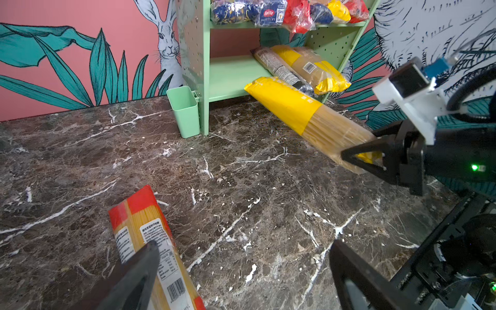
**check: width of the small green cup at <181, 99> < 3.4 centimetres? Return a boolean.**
false

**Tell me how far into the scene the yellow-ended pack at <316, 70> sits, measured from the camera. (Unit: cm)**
About 48.6 centimetres.

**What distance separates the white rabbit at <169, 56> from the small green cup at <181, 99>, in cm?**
The distance is about 20.0 centimetres.

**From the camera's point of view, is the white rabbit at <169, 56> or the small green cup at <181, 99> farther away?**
That would be the white rabbit.

